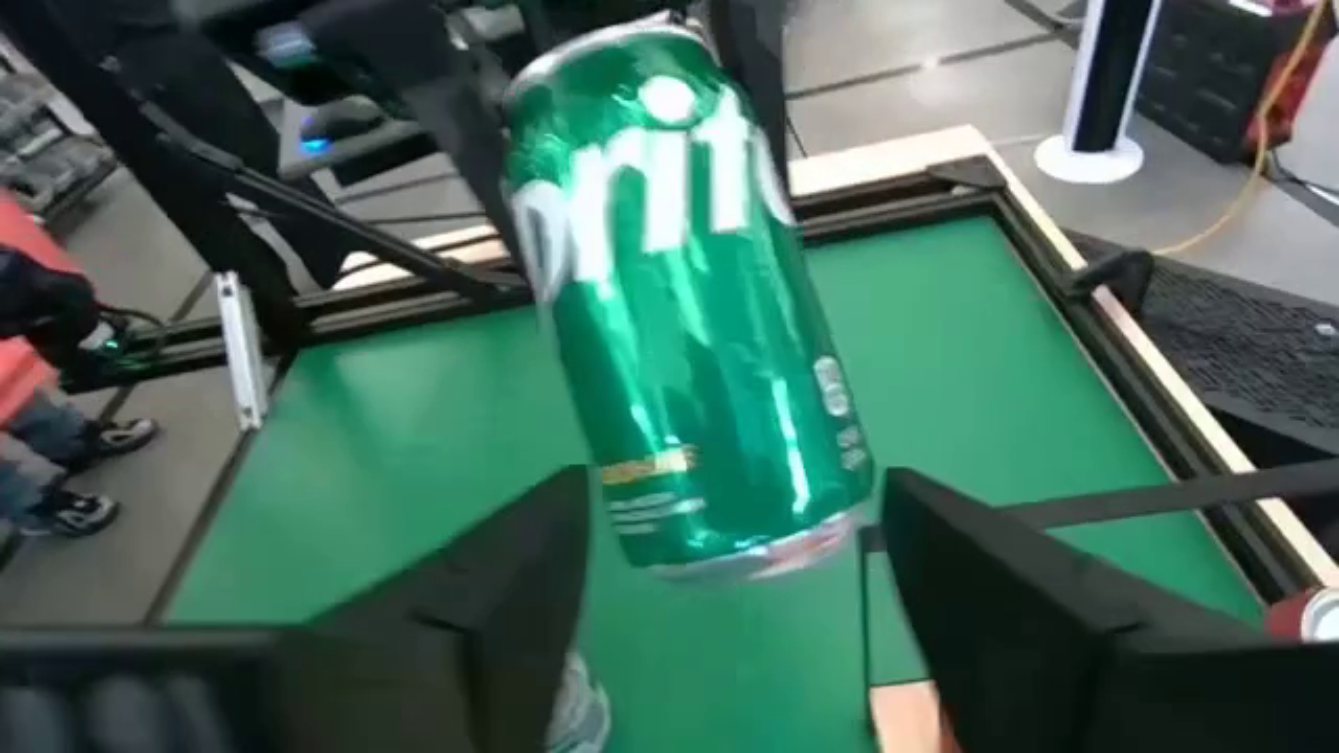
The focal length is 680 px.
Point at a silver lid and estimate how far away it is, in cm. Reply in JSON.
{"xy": [681, 30], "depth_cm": 15.8}
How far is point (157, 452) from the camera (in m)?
2.055
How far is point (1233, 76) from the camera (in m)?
1.576
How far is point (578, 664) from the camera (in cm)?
35.2
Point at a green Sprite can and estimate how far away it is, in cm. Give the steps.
Location: (676, 300)
Opposite edges: (557, 344), (802, 265)
Size in the image = √((802 − 557)² + (344 − 265)²) = 257 px
Real size ≈ 5.8 cm
Distance = focal length × real size ÷ size in the image = 680 × 5.8 ÷ 257 = 15.3 cm
